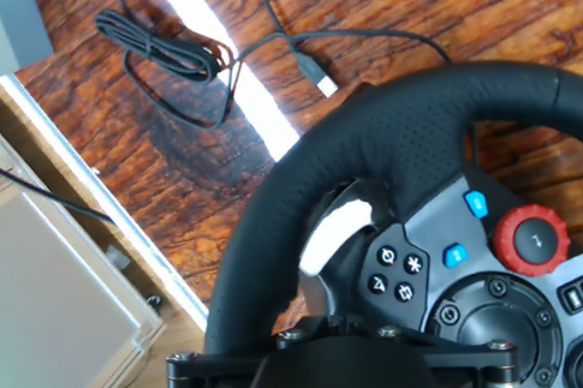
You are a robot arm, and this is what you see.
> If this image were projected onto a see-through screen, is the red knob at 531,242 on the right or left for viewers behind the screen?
left
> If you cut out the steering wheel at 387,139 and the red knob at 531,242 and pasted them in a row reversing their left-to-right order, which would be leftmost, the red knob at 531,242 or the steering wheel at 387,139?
the red knob
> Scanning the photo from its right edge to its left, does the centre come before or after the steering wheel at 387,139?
after
